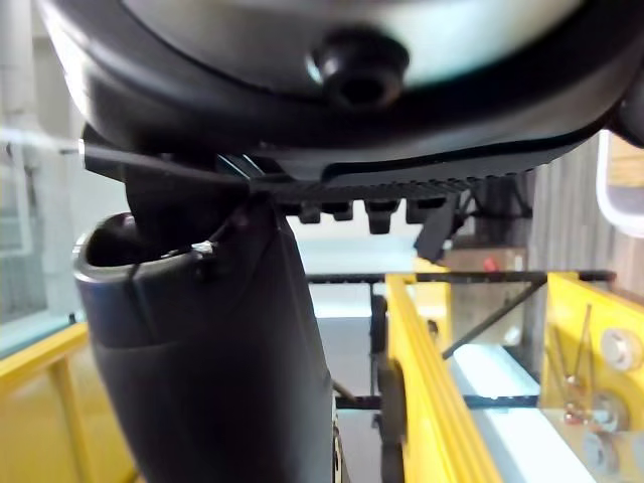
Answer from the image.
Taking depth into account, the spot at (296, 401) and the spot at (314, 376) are 0.7 cm apart.
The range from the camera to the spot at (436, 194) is 8.1 cm.
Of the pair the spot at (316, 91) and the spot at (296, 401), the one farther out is the spot at (296, 401).
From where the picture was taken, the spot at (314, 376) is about 7.2 cm away.
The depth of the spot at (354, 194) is 7.7 cm.
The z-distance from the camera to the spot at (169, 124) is 5.1 cm.
